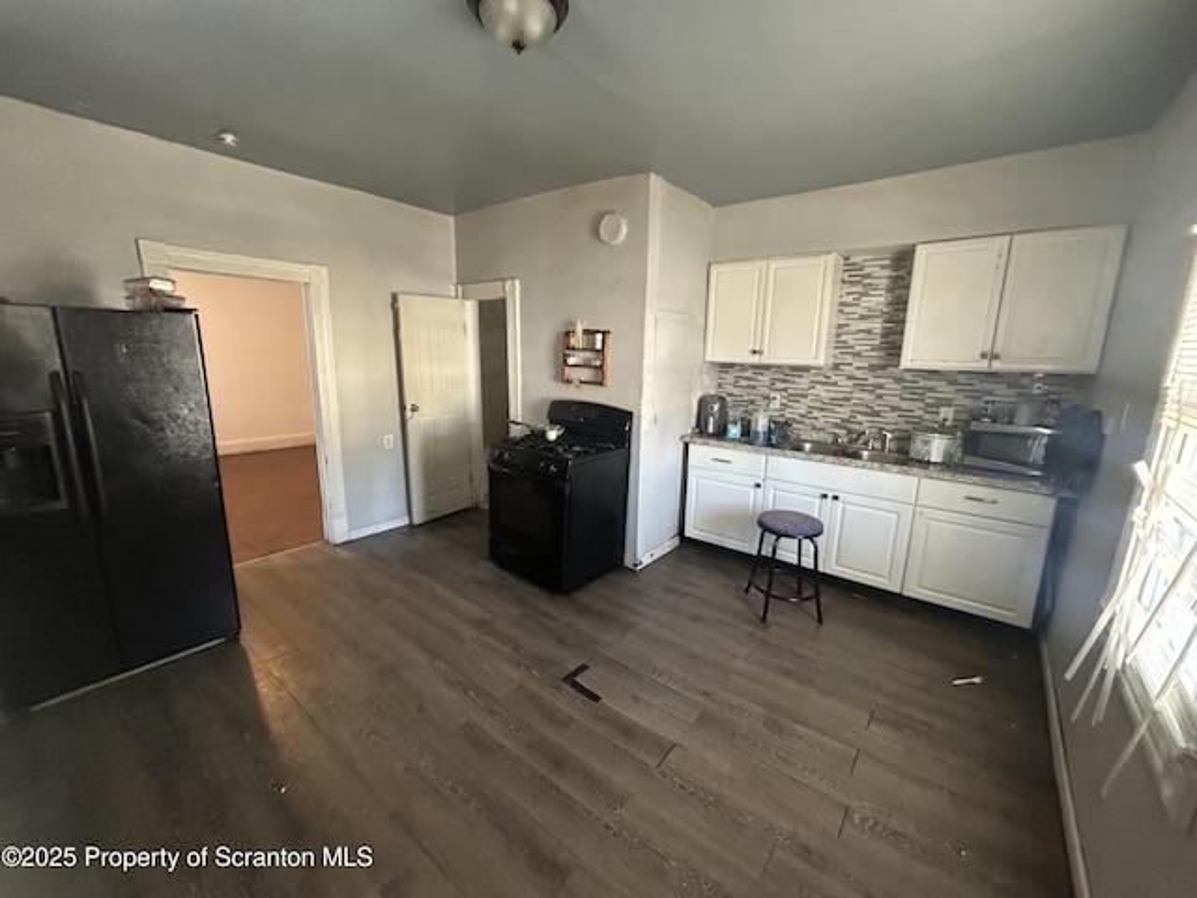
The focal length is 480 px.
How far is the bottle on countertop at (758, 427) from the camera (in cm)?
356.3
